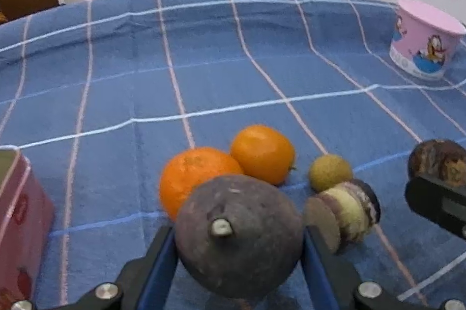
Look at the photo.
width across the dark fruit at 240,232: 2 in
closest to lens, the small yellow fruit at 330,170 or the dark fruit at 240,232: the dark fruit
